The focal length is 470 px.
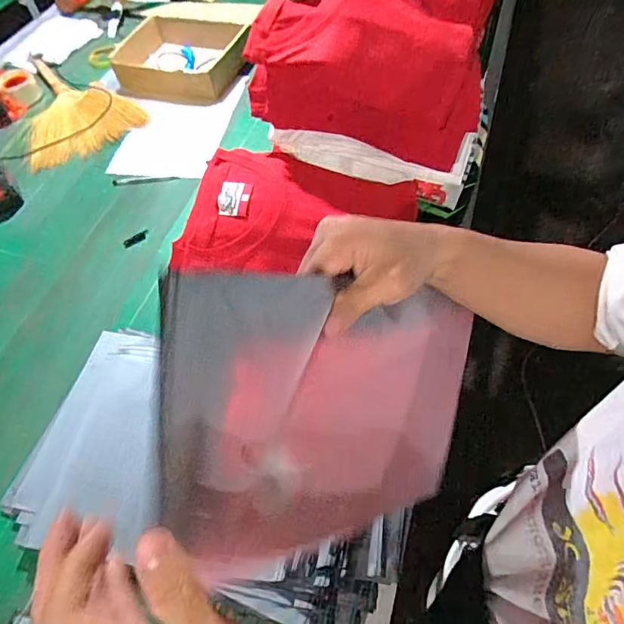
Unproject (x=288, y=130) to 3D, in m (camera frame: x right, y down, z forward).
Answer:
(-0.031, -0.245, 0.629)

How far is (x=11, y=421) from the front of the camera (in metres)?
0.670

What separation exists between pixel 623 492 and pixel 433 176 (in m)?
0.461

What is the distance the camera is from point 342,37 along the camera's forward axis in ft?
1.784

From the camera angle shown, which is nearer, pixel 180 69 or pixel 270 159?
pixel 270 159

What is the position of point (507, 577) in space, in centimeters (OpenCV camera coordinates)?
(17.0, 23.1, 40.6)

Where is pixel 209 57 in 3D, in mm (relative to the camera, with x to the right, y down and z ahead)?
(-243, -606, 1108)

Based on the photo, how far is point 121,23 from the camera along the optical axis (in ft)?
4.068

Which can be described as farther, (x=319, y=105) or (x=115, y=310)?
(x=115, y=310)

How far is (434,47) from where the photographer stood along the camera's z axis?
0.586 meters

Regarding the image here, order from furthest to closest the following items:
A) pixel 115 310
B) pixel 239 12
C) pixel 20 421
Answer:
pixel 239 12 → pixel 115 310 → pixel 20 421

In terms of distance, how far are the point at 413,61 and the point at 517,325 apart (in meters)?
0.361

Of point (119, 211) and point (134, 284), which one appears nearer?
point (134, 284)

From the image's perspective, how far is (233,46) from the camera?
1018 millimetres

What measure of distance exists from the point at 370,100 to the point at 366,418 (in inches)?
16.30

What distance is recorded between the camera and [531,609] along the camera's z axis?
0.360 m

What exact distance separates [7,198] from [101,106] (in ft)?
1.031

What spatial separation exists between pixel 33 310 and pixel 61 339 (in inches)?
3.16

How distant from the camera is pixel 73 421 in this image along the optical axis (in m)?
0.621

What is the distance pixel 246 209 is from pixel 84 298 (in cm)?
37.4

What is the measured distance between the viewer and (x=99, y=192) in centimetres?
90.0

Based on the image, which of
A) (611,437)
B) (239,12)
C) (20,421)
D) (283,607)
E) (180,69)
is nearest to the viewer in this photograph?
(611,437)

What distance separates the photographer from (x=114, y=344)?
0.686m
